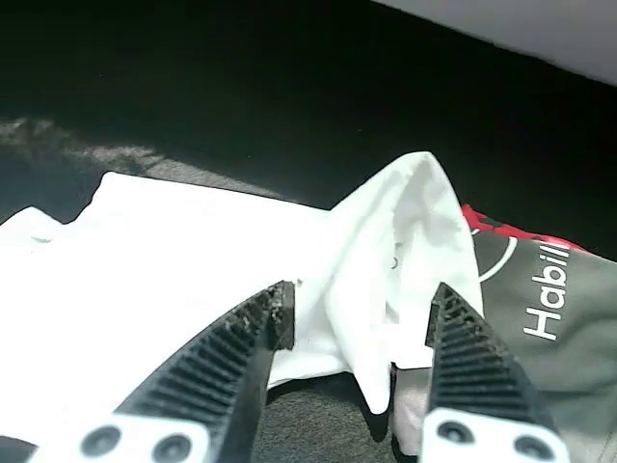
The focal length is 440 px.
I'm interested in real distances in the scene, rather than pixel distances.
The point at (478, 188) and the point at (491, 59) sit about 11.8 cm from each other.
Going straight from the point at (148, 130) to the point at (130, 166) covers 3.2 cm.
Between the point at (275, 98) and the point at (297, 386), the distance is 22.4 cm.
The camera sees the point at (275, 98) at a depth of 36.0 cm.
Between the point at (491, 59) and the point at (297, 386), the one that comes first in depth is the point at (297, 386).
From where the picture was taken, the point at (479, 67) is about 37.4 cm away.
